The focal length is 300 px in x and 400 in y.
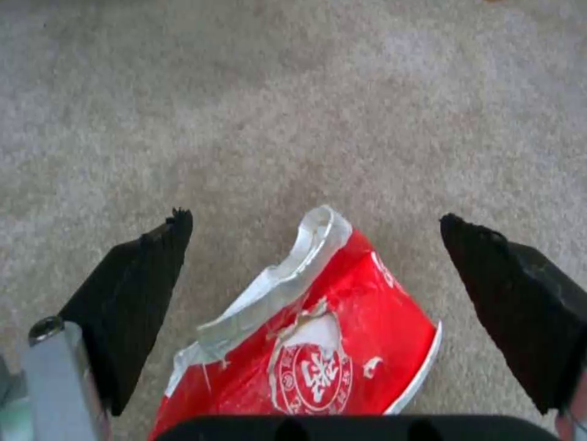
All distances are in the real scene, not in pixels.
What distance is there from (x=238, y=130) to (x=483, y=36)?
0.35 metres

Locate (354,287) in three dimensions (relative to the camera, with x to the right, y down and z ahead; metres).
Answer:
(0.034, 0.028, 0.169)

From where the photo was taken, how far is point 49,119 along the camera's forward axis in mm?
213

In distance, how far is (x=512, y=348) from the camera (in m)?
0.09

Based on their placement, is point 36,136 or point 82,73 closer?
point 36,136

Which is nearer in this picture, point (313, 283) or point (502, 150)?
point (313, 283)

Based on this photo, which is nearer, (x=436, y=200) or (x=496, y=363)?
(x=496, y=363)

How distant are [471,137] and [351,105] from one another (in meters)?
0.12

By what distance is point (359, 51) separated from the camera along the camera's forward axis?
32.3 cm

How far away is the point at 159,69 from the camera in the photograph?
25.5 cm

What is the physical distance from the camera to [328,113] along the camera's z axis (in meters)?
0.27

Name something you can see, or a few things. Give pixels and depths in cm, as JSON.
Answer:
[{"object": "red snack packet", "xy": [318, 343], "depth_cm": 14.8}]

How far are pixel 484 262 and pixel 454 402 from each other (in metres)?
0.12

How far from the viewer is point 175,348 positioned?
0.542 feet

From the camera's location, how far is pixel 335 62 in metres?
0.31

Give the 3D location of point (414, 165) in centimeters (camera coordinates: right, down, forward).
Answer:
(10.6, -3.7, 26.2)

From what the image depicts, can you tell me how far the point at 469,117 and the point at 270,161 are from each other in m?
0.22

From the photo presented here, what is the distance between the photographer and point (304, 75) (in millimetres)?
288
